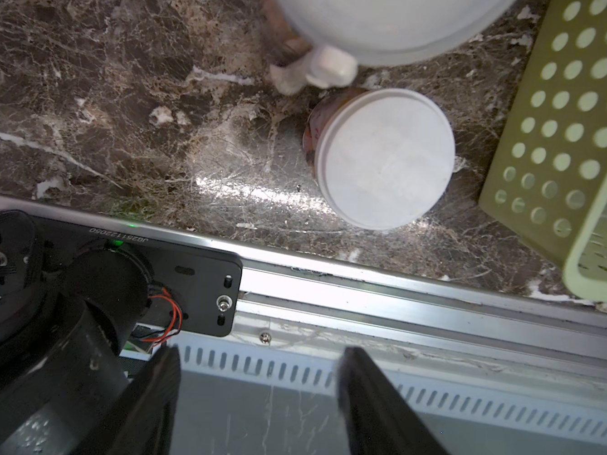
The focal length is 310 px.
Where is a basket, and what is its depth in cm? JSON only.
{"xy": [595, 184], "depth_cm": 14.4}
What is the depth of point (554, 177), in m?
0.168
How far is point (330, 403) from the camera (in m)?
0.289
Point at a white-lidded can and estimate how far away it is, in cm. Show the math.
Location: (377, 137)
Endpoints: (378, 229), (379, 90)
Size in pixels = √((379 − 378)² + (229 − 90)²) = 139 px
Real size ≈ 6.5 cm
Depth = focal length × real size ÷ size in pixels = 310 × 6.5 ÷ 139 = 14.5 cm
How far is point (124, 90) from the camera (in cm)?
20.8
